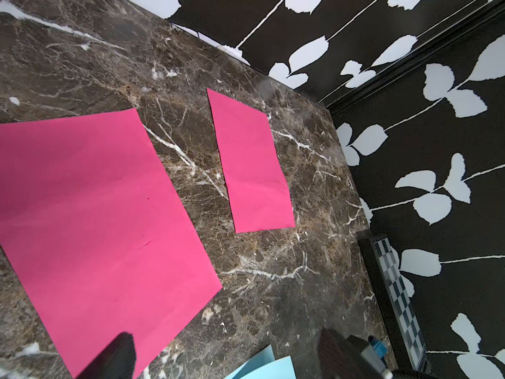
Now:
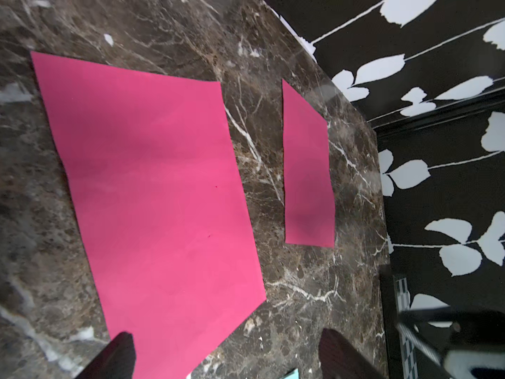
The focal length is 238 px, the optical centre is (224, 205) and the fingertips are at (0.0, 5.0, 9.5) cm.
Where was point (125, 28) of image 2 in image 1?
[29, 87]
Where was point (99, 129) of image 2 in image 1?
[17, 176]
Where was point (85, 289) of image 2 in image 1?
[24, 312]
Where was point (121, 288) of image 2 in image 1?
[61, 305]
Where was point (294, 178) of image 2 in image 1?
[236, 173]
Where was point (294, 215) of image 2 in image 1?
[241, 206]
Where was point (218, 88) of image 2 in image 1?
[135, 113]
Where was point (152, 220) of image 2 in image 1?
[84, 241]
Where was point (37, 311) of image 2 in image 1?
out of view
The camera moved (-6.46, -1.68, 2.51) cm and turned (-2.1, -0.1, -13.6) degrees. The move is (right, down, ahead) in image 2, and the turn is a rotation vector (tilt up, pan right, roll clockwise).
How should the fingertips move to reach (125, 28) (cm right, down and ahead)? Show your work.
Match in image 1: (29, 87)
Lens distortion: small
Without the rotation = (29, 87) rotated by (2.1, 0.1, 13.6) degrees = (60, 32)
Parallax in x = 60 - 125 = -65 px
Pixels from centre = 60 - 224 = -164 px
Depth = (focal length * move right - pixels from centre * move ahead) / parallax = (238 * (-6.46) - (-164) * 2.51) / (-65) = (-1537.48 - (-411.64)) / (-65) = -1125.84 / (-65) = 17.3 cm
Right of the camera: about -7.2 cm
Down from the camera: about -12.1 cm
From the fingertips = (right, down, depth) - fingertips = (-7.2, -12.1, 17.3) - (0.0, 5.0, 9.5) = (-7.2, -17.1, 7.8) cm
Between the fingers? no
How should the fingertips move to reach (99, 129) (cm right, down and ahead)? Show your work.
Match in image 1: (17, 176)
Lens distortion: small
Without the rotation = (17, 176) rotated by (2.1, 0.1, 13.6) degrees = (30, 119)
Parallax in x = 30 - 99 = -69 px
Pixels from centre = 30 - 224 = -194 px
Depth = (focal length * move right - pixels from centre * move ahead) / parallax = (238 * (-6.46) - (-194) * 2.51) / (-69) = (-1537.48 - (-486.94)) / (-69) = -1050.54 / (-69) = 15.2 cm
Right of the camera: about -7.9 cm
Down from the camera: about -4.6 cm
From the fingertips = (right, down, depth) - fingertips = (-7.9, -4.6, 15.2) - (0.0, 5.0, 9.5) = (-7.9, -9.6, 5.7) cm
Between the fingers? no
